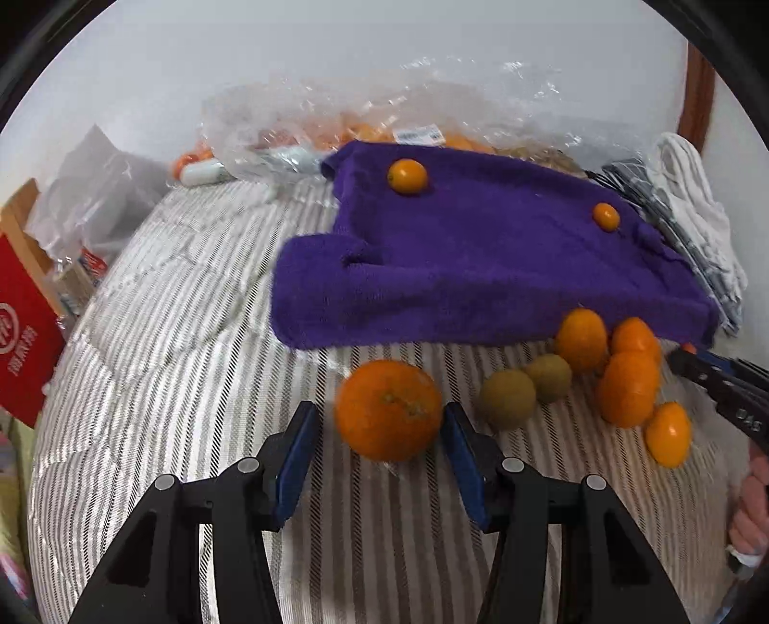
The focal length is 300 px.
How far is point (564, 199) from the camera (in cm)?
26.8
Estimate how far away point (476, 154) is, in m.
0.254
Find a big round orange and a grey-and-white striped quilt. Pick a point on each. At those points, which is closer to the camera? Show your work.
Big round orange: pixel (388, 408), depth ≈ 9.6 cm
Grey-and-white striped quilt: pixel (192, 336), depth ≈ 14.7 cm
Comparison: 9.6 < 14.7
Closer to the camera: big round orange
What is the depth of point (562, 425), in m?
0.122
